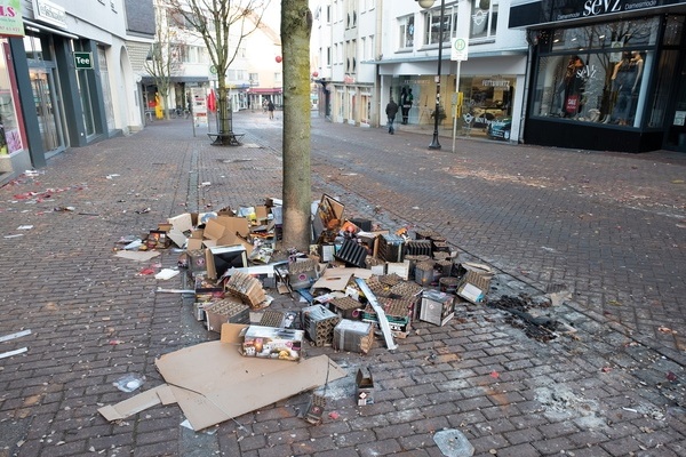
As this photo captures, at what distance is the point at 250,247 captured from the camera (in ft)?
20.1

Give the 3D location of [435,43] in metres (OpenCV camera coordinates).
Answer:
(4.79, -9.61, 25.88)

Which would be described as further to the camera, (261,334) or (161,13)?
(161,13)

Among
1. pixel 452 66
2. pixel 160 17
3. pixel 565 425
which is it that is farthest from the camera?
pixel 160 17

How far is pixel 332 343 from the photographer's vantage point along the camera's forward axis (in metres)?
4.16

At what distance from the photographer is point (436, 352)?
13.4 ft

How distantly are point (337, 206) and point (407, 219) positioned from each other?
194 cm

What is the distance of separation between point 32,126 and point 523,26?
54.2 feet

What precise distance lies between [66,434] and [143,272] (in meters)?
2.90

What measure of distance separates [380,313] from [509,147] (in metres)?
16.6

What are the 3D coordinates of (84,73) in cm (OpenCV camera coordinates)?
(-1088, -651, 2089)

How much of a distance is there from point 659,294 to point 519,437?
3160 mm

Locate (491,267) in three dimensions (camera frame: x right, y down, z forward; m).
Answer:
(1.79, 0.48, 6.00)

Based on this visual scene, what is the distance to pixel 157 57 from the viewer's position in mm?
45938

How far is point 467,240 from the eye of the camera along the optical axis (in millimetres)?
7164

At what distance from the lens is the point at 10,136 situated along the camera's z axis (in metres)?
11.9

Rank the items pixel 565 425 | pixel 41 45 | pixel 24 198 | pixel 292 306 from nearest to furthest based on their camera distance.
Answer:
pixel 565 425, pixel 292 306, pixel 24 198, pixel 41 45

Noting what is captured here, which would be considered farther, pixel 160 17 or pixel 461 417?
pixel 160 17

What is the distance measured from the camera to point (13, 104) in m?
12.2

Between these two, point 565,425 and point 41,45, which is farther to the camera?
point 41,45

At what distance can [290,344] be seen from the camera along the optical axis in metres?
3.82

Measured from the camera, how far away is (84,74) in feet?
68.5

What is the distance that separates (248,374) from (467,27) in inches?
891
